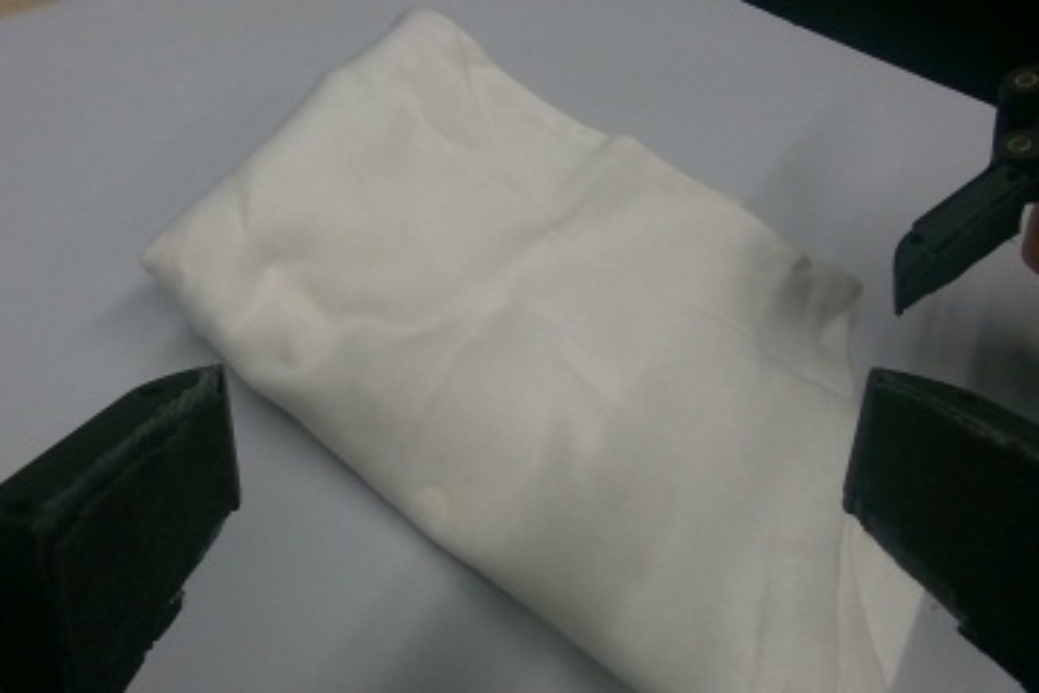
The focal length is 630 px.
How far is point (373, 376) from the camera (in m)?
0.155
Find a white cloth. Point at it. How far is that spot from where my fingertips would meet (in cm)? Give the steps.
Where the fingertips would meet: pixel (538, 388), depth ~ 11.4 cm
White cloth: pixel (523, 319), depth ~ 18.0 cm
Ahead = object depth - fingertip depth = 18.0 - 11.4 = 6.6 cm
Right of the fingertips ~ 0.1 cm
Down from the fingertips ~ -1.5 cm
Distance = sqrt(ahead**2 + right**2 + down**2) = sqrt(6.6**2 + 0.1**2 + (-1.5)**2) = 6.8 cm
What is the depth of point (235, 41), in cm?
27.6
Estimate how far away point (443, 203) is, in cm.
19.0
